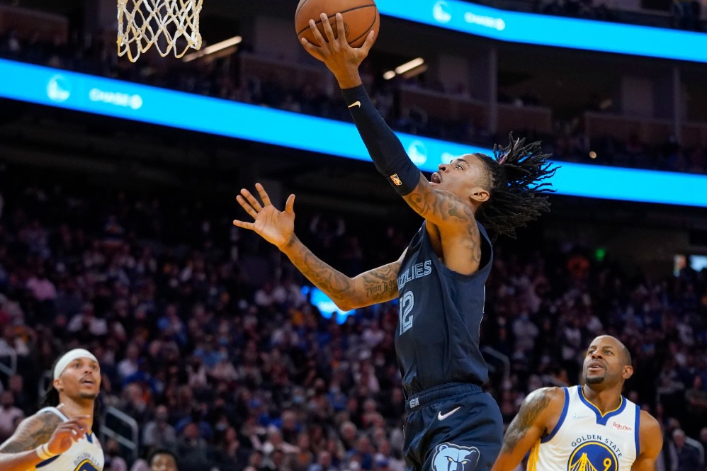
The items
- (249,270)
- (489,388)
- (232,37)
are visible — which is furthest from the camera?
(232,37)

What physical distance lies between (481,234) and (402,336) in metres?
0.52

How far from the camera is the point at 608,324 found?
2277cm

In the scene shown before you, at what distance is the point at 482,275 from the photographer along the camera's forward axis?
15.0ft

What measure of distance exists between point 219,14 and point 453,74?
5.92m

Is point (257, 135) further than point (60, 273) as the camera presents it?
Yes

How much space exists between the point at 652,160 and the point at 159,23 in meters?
20.1

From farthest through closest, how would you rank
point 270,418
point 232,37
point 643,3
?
point 643,3 > point 232,37 > point 270,418

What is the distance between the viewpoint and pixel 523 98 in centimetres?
2734

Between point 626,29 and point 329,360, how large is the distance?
516 inches

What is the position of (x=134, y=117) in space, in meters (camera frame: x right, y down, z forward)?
(-3.71, -1.99, 19.42)

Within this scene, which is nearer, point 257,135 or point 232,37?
point 257,135

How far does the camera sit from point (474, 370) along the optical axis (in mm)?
4403

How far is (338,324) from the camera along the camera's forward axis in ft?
63.0

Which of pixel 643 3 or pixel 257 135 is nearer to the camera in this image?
pixel 257 135

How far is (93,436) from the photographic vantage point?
639 centimetres

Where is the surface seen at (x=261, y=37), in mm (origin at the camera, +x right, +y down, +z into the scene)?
(-1927, -4117, 23985)

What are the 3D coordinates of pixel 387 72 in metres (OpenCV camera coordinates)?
(0.81, -3.94, 27.87)

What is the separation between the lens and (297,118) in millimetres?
21214

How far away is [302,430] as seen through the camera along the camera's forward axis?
1398 cm

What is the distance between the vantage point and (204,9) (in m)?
24.0

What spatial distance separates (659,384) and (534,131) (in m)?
7.41

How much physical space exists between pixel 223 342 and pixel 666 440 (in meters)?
6.76
